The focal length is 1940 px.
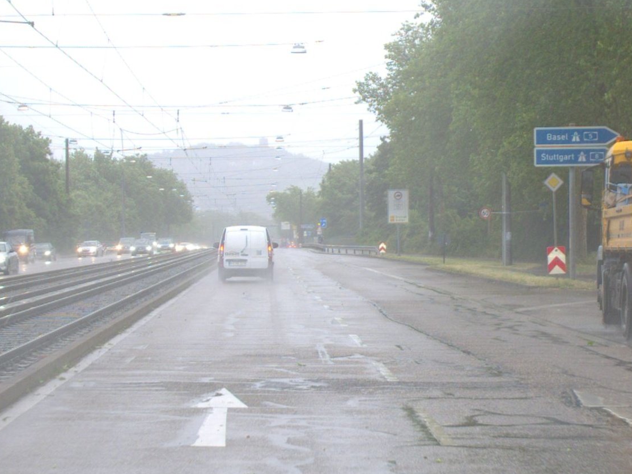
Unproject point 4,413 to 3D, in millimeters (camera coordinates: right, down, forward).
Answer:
(-2536, 1427, 15810)

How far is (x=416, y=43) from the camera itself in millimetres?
57550

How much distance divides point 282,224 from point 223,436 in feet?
151

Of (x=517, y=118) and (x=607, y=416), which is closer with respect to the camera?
(x=607, y=416)

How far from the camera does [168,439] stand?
1455 centimetres

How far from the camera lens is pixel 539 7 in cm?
6229

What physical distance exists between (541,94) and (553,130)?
9.66 m

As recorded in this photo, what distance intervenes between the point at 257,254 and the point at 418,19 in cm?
889

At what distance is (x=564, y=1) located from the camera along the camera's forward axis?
6648 centimetres

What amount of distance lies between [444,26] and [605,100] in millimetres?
6347

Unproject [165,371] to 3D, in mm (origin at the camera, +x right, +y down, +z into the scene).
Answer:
(-1661, 1467, 21382)

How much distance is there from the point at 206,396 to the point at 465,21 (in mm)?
50734

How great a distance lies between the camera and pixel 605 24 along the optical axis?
64.8 meters

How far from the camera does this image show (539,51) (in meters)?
68.0

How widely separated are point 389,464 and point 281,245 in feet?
155

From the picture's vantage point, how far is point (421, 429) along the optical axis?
602 inches

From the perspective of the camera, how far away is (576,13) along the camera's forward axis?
67204 mm

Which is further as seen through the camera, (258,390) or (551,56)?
(551,56)

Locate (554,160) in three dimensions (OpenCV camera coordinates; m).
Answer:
(7.04, -2.23, 57.31)

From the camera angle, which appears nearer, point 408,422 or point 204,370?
point 408,422

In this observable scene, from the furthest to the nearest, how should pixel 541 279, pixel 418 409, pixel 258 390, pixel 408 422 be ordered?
pixel 541 279 → pixel 258 390 → pixel 418 409 → pixel 408 422

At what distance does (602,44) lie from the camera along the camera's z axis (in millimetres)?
62806

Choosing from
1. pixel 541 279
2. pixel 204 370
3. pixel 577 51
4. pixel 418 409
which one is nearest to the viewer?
pixel 418 409
